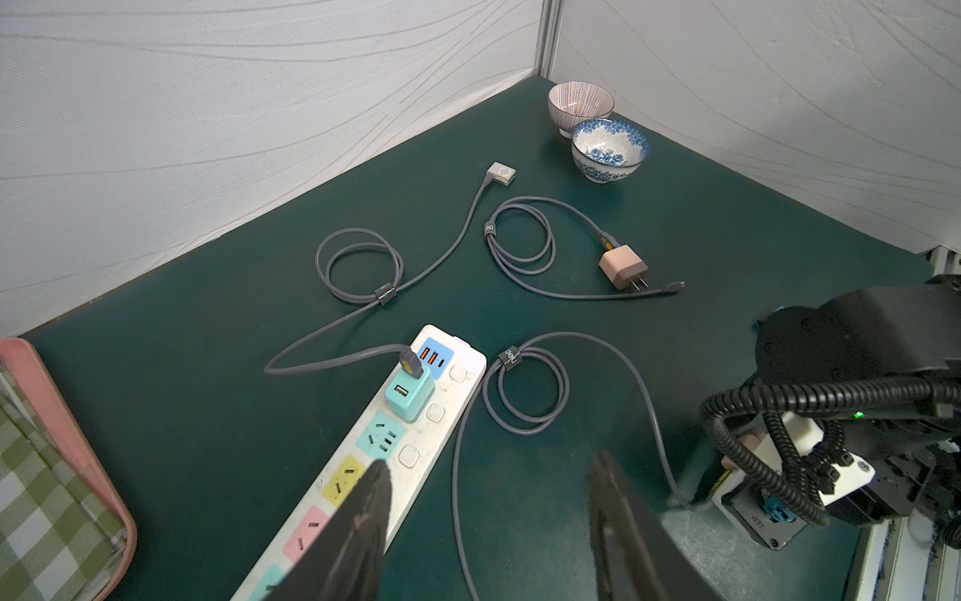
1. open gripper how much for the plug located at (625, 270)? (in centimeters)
I'd put it at 4.6 cm.
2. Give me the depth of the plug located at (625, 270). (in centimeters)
Somewhere near 42.1 cm.
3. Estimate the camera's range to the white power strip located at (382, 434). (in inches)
Its depth is about 12.0 in.
